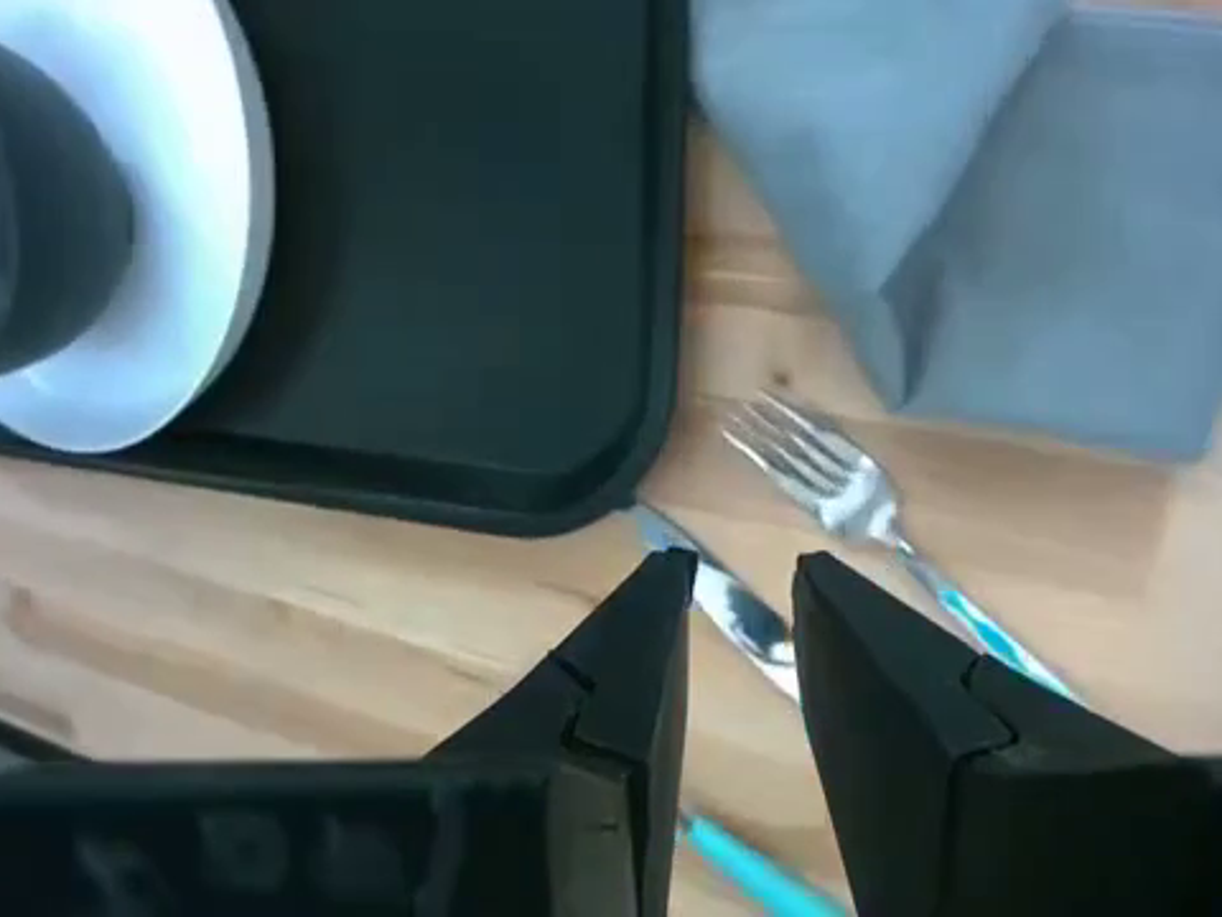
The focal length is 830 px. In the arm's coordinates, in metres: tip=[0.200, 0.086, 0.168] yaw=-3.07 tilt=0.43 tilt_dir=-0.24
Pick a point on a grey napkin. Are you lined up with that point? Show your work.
Grey napkin: at (1029, 164)
Going straight down, the gripper lands at: (925, 405)
Gap right in the image ≈ 0.024 m
Gap up in the image ≈ 0.072 m
Image right, in the arm's axes = (cos(yaw), sin(yaw)) = (cos(-3.07), sin(-3.07)) = (-0.997, -0.072)
Image up, in the arm's axes = (-sin(yaw), cos(yaw)) = (0.072, -0.997)
Move = gap right × image right + gap up × image up = 0.024 × (-0.997, -0.072) + 0.072 × (0.072, -0.997) = (-0.019, -0.074) m
Target = tip + move = (0.200, 0.086) + (-0.019, -0.074) = (0.181, 0.012) m
Length of the move = √((-0.019)² + (-0.074)²) = 0.076 m
Lined up (within 0.02 m)? 0.076 ≥ 0.02, so no
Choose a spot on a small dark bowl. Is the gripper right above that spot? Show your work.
Small dark bowl: at (39, 266)
Going straight down, the gripper lands at: (925, 405)
Gap right in the image ≈ -0.317 m
Gap up in the image ≈ 0.043 m
Image right, in the arm's axes = (cos(yaw), sin(yaw)) = (cos(-3.07), sin(-3.07)) = (-0.997, -0.072)
Image up, in the arm's axes = (-sin(yaw), cos(yaw)) = (0.072, -0.997)
Move = gap right × image right + gap up × image up = -0.317 × (-0.997, -0.072) + 0.043 × (0.072, -0.997) = (0.319, -0.020) m
Target = tip + move = (0.200, 0.086) + (0.319, -0.020) = (0.519, 0.066) m
Length of the move = √(0.319² + (-0.020)²) = 0.320 m
Lined up (within 0.02 m)? 0.320 ≥ 0.02, so no
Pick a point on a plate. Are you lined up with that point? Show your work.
Plate: at (148, 59)
Going straight down, the gripper lands at: (925, 405)
Gap right in the image ≈ -0.327 m
Gap up in the image ≈ 0.129 m
Image right, in the arm's axes = (cos(yaw), sin(yaw)) = (cos(-3.07), sin(-3.07)) = (-0.997, -0.072)
Image up, in the arm's axes = (-sin(yaw), cos(yaw)) = (0.072, -0.997)
Move = gap right × image right + gap up × image up = -0.327 × (-0.997, -0.072) + 0.129 × (0.072, -0.997) = (0.335, -0.105) m
Target = tip + move = (0.200, 0.086) + (0.335, -0.105) = (0.535, -0.019) m
Length of the move = √(0.335² + (-0.105)²) = 0.351 m
Lined up (within 0.02 m)? 0.351 ≥ 0.02, so no
